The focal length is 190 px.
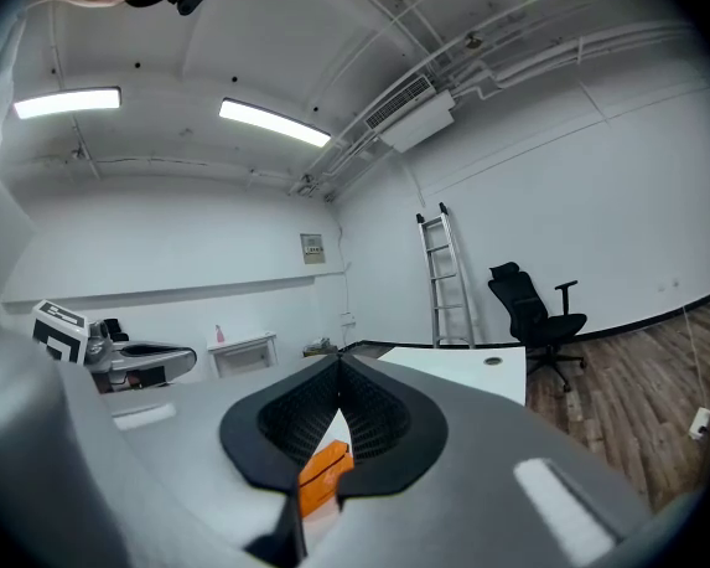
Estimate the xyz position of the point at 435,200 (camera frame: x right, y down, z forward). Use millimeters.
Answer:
(998, -1006, 2060)

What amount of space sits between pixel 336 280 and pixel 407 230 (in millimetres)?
1430

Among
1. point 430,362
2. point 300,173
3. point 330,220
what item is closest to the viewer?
point 430,362

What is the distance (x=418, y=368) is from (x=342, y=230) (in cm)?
290.7

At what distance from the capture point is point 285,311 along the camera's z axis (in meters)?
2.505

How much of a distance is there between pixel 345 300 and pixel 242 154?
106.48 inches

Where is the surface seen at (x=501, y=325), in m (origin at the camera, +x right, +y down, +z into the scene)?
(1.582, 0.476, 1.746)

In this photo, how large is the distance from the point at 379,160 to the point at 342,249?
160.0 centimetres

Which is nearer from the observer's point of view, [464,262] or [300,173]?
[464,262]

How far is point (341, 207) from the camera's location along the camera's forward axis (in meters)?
3.171

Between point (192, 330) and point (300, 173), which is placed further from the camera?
point (300, 173)

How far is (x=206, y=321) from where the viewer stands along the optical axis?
70.92 inches

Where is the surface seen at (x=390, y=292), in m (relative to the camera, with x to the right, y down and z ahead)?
(0.522, 0.120, 2.699)

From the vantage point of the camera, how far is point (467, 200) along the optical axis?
1803 mm

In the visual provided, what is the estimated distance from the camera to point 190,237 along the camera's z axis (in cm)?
171.9

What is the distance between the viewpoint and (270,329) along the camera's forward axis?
233.1cm

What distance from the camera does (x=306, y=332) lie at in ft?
8.785

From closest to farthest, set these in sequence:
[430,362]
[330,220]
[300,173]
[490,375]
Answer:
[490,375]
[430,362]
[300,173]
[330,220]

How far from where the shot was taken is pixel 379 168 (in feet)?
8.222

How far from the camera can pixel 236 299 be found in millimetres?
2072

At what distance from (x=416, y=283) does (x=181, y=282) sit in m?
2.866

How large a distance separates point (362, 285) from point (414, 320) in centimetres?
101.2

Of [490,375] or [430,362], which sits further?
[430,362]
